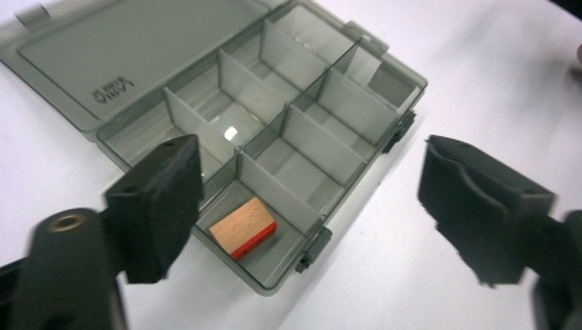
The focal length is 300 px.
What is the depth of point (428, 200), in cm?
9.5
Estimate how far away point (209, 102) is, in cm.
23.4
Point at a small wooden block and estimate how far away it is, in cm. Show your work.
Position in the image: (247, 226)
Edges: (232, 212), (256, 244)
Apparent size = sqrt((256 - 232)^2 + (244 - 212)^2) = 40 px
Physical size ≈ 2.4 cm
Depth = focal length * physical size / apparent size = 300 * 2.4 / 40 = 18.0 cm
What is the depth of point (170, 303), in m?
0.172
